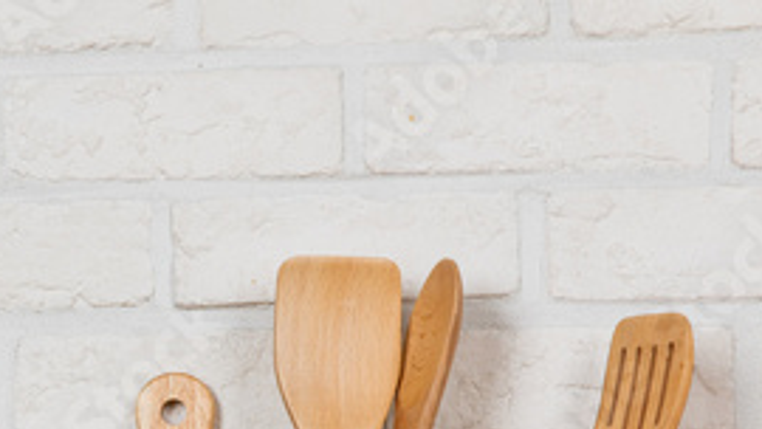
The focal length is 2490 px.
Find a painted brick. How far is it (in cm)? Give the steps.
Pixel: (176, 125)
Endpoints: (7, 131), (340, 122)
Size in the image = sqrt((340 - 7)**2 + (131 - 122)**2) = 333 px
Real size ~ 21.4 cm
Distance from the camera = focal length * real size / size in the image = 2490 * 21.4 / 333 = 160.0 cm
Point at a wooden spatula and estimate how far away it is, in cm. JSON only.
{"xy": [636, 419], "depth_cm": 149.4}
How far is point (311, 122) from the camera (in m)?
1.589
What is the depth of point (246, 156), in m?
1.594
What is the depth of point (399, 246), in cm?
158.1
